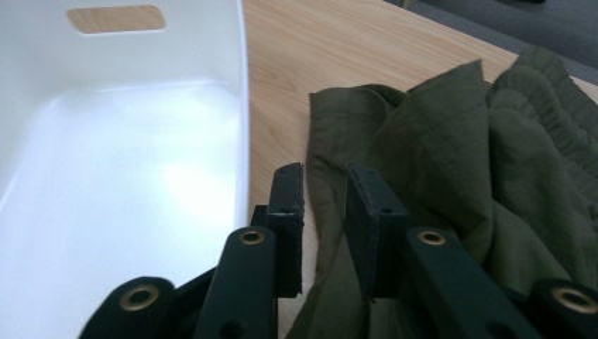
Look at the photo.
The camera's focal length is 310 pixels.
> depth from camera for the cloth at pixel (457, 154)
Answer in mm.
around 137 mm
> Which of the two, pixel (406, 41) or pixel (320, 134), is further from the camera?
pixel (406, 41)
> what is distance between pixel (316, 252) and the cloth at pixel (457, 154)
Answer in mm.
around 108 mm
> Hey, which is nearer the camera, pixel (116, 89) or pixel (378, 105)?
pixel (378, 105)
> What's the distance between pixel (185, 137) and pixel (223, 130) in mm?
around 32 mm
> Distance of pixel (316, 252) from the lens in mm?
around 203 mm
> Guess how far pixel (185, 137) is from the lens. Answer in mm.
around 254 mm
